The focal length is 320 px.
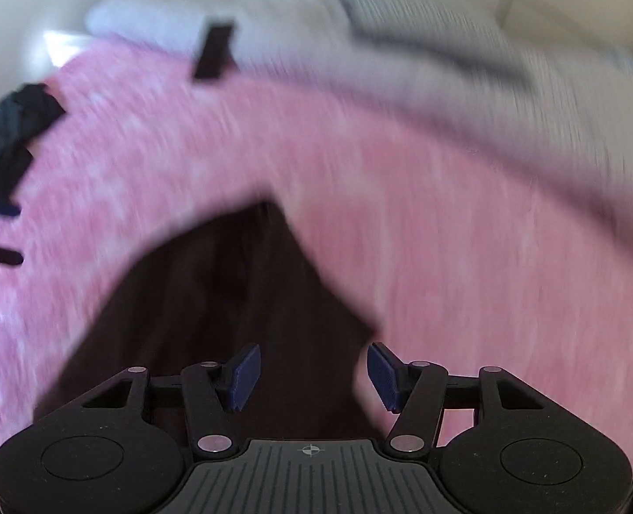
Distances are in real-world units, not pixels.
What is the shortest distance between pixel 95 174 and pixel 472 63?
744 mm

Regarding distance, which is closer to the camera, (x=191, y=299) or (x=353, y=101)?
(x=191, y=299)

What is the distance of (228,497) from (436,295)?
1.329ft

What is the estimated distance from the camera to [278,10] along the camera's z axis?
23.02 inches

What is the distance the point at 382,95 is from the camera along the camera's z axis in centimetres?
55.9

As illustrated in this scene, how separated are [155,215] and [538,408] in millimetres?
476

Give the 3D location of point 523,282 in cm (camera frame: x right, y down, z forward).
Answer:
(32.1, 3.4, 43.6)

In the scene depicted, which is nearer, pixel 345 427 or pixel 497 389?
pixel 497 389

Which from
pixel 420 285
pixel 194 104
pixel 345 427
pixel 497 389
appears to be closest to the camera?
pixel 497 389

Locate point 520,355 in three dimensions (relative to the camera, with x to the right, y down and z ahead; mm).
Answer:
(282, 131, 376)

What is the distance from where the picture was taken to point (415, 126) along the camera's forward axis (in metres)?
0.582

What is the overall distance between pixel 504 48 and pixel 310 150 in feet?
1.690

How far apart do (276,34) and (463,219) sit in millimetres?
506

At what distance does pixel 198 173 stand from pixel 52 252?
26.7cm

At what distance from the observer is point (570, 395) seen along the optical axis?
1.153 feet

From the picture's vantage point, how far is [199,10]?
1.990 ft

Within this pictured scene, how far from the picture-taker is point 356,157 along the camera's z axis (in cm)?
51.9

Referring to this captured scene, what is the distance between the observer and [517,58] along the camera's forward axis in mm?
535

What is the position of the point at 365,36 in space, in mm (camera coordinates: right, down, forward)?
(98, -430, 532)

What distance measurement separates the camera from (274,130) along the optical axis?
53.8cm

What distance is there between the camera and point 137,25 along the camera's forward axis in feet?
2.111

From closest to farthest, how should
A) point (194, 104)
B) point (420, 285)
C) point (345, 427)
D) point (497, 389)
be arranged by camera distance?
point (497, 389), point (345, 427), point (420, 285), point (194, 104)
